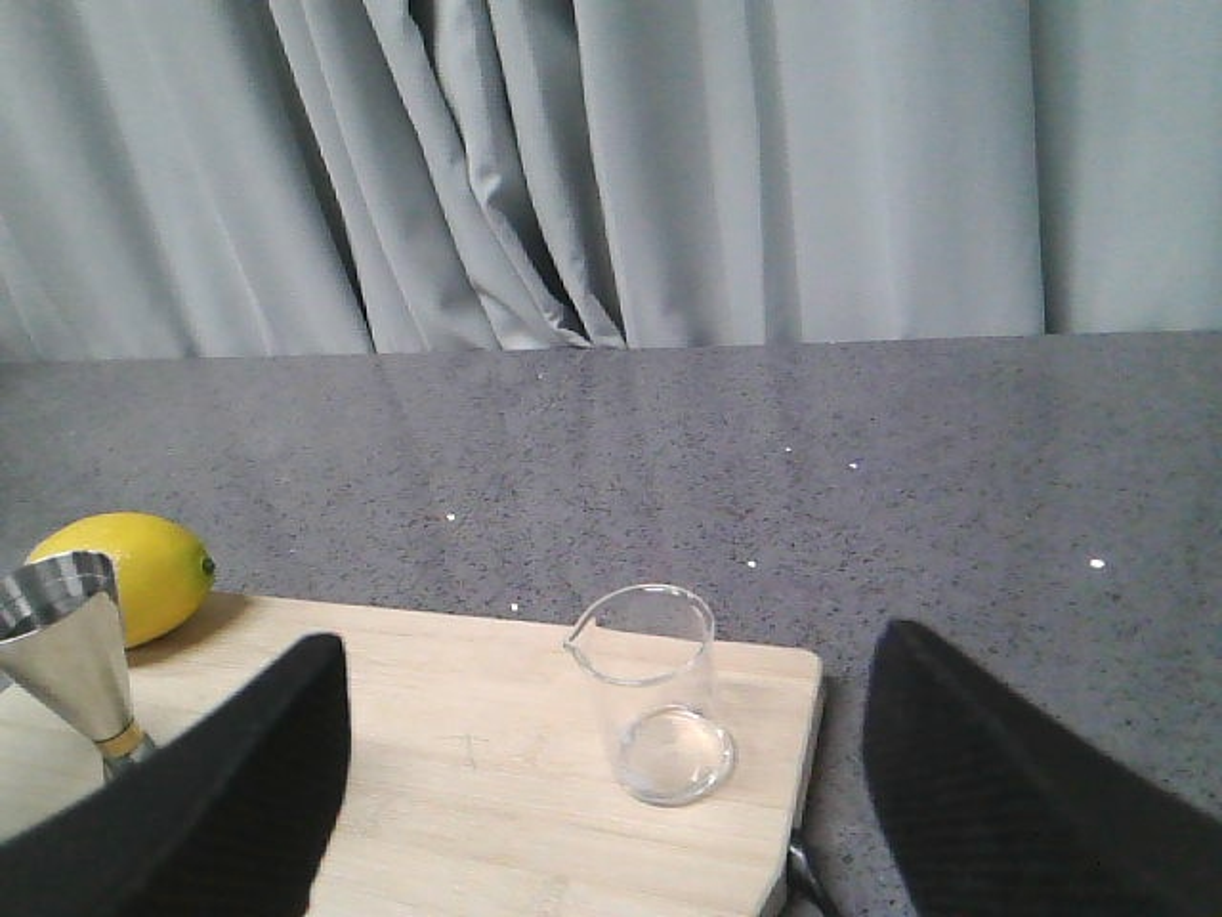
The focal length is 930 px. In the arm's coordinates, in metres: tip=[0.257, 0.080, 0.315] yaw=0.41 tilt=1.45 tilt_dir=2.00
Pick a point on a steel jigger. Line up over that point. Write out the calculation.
Steel jigger: pixel (62, 621)
Where the gripper would land: below the image
Gap right in the image ≈ -0.193 m
Gap up in the image ≈ 0.153 m
Image right, in the arm's axes = (cos(yaw), sin(yaw)) = (cos(0.41), sin(0.41)) = (0.917, 0.399)
Image up, in the arm's axes = (-sin(yaw), cos(yaw)) = (-0.399, 0.917)
Move = gap right · image right + gap up · image up = -0.193 · (0.917, 0.399) + 0.153 · (-0.399, 0.917) = (-0.238, 0.063) m
New position = tip + move = (0.257, 0.080) + (-0.238, 0.063) = (0.019, 0.143) m
Distance to move = √((-0.238)² + 0.063²) = 0.246 m
Lined up already (within 0.02 m)? 0.246 ≥ 0.02, so no
